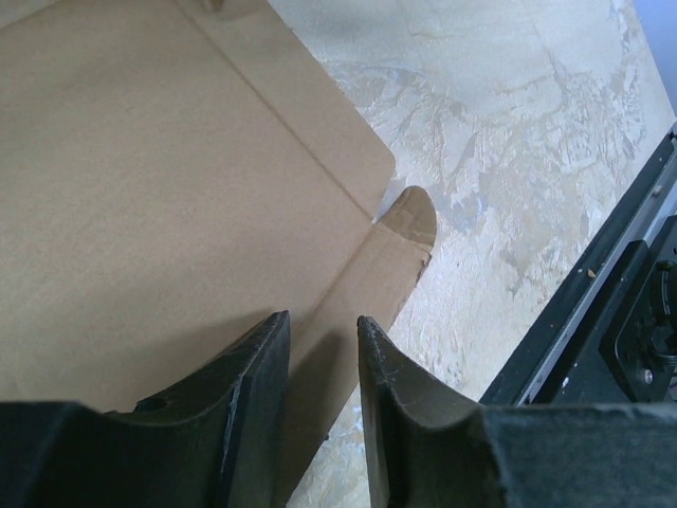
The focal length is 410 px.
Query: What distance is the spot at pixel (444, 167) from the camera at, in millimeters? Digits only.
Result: 219
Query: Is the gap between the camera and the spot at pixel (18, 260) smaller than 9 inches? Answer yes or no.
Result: yes
